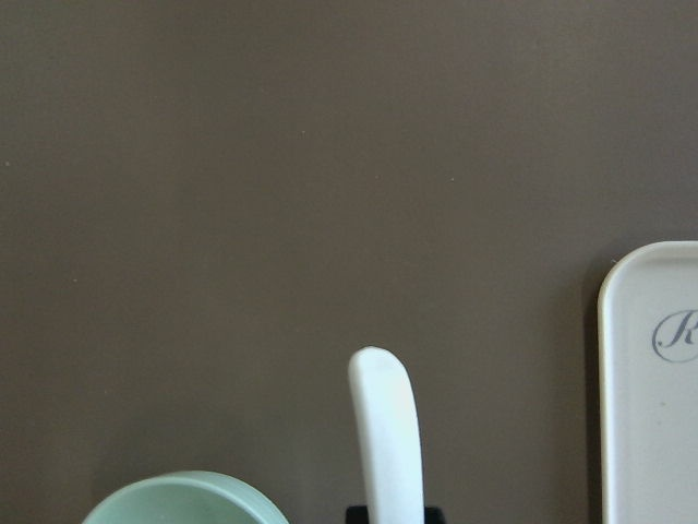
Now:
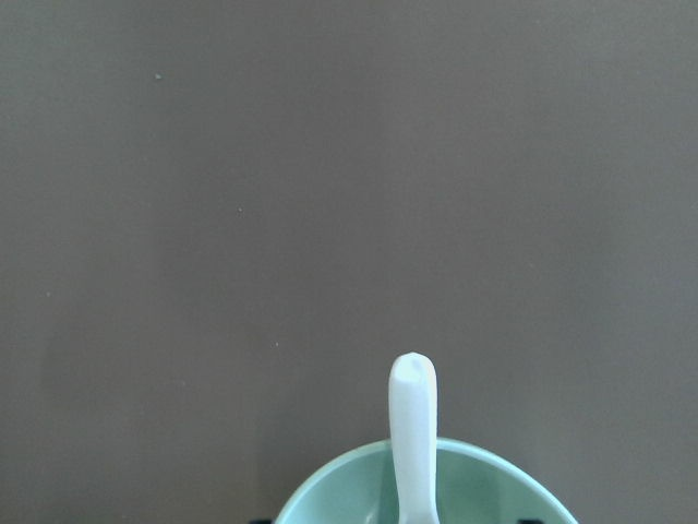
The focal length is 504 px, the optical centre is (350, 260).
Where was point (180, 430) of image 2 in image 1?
[31, 461]
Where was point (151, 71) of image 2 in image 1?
[2, 157]
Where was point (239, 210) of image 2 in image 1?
[75, 278]
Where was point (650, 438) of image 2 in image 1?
hidden
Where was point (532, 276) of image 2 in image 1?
[298, 337]
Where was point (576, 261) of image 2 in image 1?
[330, 325]
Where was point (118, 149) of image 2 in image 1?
out of view
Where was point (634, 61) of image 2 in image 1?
[374, 166]
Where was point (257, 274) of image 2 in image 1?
[90, 333]
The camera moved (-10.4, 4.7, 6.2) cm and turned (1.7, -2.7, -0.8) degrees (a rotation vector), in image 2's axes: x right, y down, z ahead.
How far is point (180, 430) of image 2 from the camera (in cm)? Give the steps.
In image 1: (31, 461)
Lens distortion: small
Corrected for the turn = (31, 461) rotated by (-1.7, 2.7, 0.8) degrees = (57, 468)
Disparity in x = 57 - 180 = -123 px
Pixels from centre = 57 - 350 = -293 px
Depth = (focal length * move right - pixels from centre * move ahead) / disparity = (504 * (-10.4) - (-293) * 6.2) / (-123) = (-5241.6 - (-1816.6)) / (-123) = -3425 / (-123) = 27.8 cm
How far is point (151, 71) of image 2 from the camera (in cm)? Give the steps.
In image 1: (2, 157)
Lens distortion: small
Corrected for the turn = (2, 157) rotated by (-1.7, 2.7, 0.8) degrees = (39, 171)
Disparity in x = 39 - 151 = -112 px
Pixels from centre = 39 - 350 = -311 px
Depth = (focal length * move right - pixels from centre * move ahead) / disparity = (504 * (-10.4) - (-311) * 6.2) / (-112) = (-5241.6 - (-1928.2)) / (-112) = -3313.4 / (-112) = 29.6 cm
